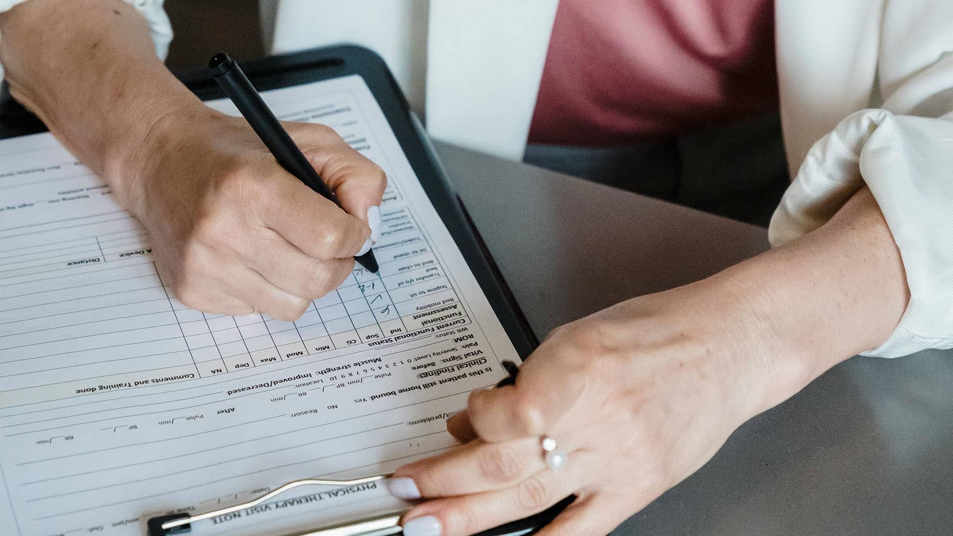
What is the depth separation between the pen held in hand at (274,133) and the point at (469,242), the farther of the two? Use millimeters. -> Approx. 84 millimetres.
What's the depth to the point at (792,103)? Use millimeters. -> Approx. 642 millimetres.
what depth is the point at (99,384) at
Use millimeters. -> Approx. 473 millimetres.
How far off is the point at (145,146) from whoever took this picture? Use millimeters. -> Approx. 542 millimetres.
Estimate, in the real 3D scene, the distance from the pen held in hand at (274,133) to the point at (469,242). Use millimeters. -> Approx. 127 millimetres.
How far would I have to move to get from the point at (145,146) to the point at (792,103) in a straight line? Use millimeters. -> Approx. 373 millimetres.
